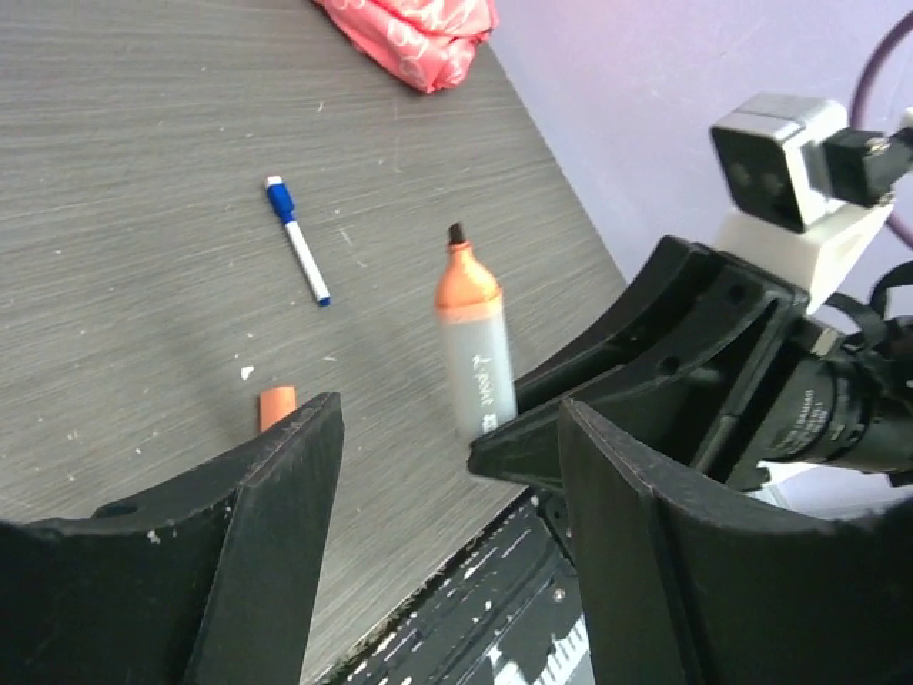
Q1. The orange cap seen at (277, 403): left or right of the hand?
A1. Left, as far as I can tell.

Q2. Fingertips to the slim white pen seen at (280, 199): how far? No need to be exact.
A2. About 34 centimetres from the slim white pen seen at (280, 199).

Q3. How far does the hand have to reach forward to get level with the orange cap seen at (277, 403)? No need to be exact.
A3. Approx. 12 centimetres.

